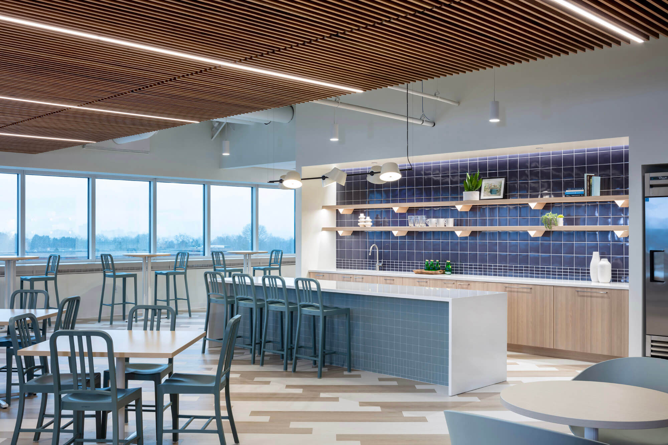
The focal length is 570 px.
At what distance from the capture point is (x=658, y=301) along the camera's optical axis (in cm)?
564

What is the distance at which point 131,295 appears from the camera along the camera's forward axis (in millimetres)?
10508

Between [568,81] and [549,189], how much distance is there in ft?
4.75

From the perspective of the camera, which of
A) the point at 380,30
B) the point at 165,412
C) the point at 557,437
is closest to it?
the point at 557,437

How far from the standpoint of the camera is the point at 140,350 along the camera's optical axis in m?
3.60

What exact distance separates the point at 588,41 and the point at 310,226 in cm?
658

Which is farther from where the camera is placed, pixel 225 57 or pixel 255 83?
pixel 255 83

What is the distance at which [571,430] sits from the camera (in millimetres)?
2818

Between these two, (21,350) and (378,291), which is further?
(378,291)

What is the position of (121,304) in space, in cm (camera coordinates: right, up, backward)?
(-367, -142, -988)

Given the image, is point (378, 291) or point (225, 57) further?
point (378, 291)

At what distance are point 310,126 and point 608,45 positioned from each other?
251 inches

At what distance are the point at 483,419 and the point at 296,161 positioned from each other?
24.4ft

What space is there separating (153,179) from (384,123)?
17.1 feet

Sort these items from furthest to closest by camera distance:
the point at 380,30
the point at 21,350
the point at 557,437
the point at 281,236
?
the point at 281,236 → the point at 21,350 → the point at 380,30 → the point at 557,437

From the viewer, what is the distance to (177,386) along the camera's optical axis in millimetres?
3756

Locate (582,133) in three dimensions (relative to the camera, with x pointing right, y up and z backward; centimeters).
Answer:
(276, 100, -638)

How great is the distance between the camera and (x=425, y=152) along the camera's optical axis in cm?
779

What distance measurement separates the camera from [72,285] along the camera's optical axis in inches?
389

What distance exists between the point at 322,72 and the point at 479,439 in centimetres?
256

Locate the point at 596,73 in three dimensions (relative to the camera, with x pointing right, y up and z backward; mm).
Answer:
(2872, 1625, -6270)

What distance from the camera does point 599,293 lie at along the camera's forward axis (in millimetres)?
6312

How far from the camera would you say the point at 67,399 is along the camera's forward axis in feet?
11.3
